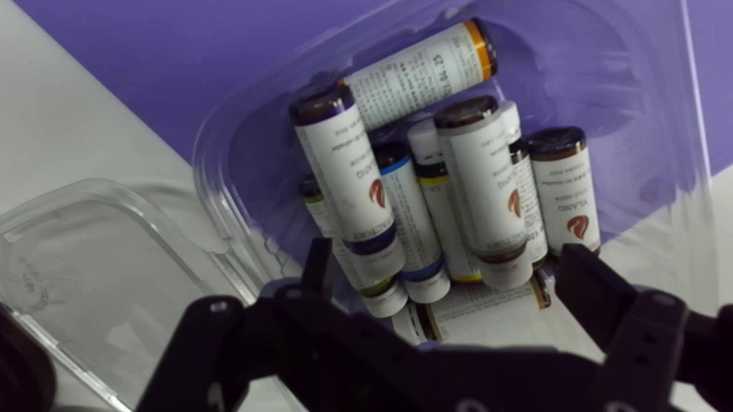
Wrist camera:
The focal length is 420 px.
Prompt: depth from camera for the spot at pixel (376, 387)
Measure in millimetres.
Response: Depth: 80 mm.

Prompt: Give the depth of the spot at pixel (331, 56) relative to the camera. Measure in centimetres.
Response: Depth: 17.8 cm.

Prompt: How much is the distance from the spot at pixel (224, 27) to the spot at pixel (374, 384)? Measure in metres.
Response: Roughly 0.155 m.

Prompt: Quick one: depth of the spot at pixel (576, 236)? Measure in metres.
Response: It's 0.186 m away.

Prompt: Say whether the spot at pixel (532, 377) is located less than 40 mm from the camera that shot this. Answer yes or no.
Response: No.

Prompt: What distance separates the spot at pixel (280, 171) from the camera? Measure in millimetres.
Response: 200 mm from the camera.

